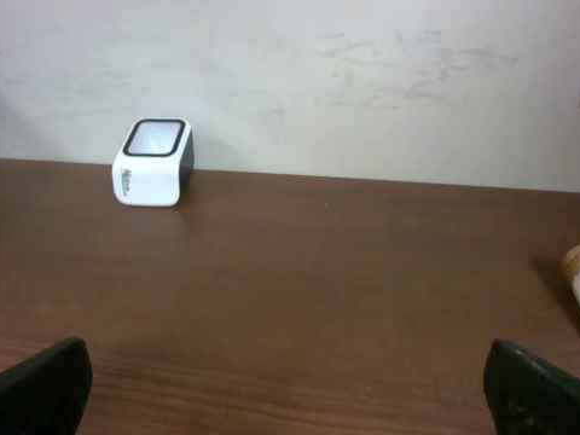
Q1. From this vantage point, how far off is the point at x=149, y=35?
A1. 53.6 centimetres

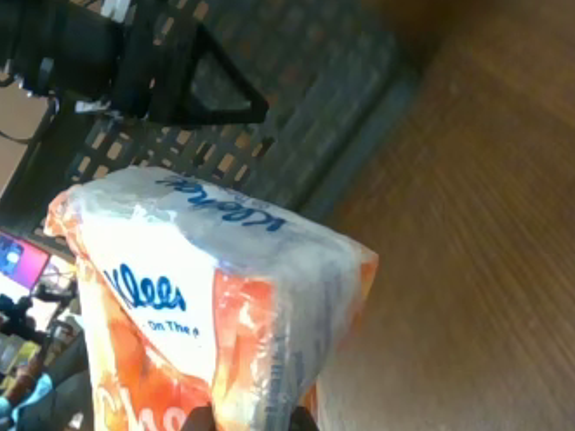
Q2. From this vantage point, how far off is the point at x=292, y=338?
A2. 8.2 centimetres

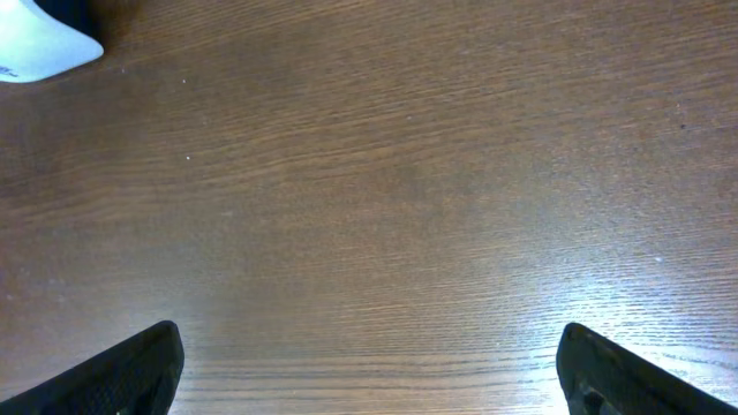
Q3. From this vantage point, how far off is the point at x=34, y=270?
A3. 31.4 centimetres

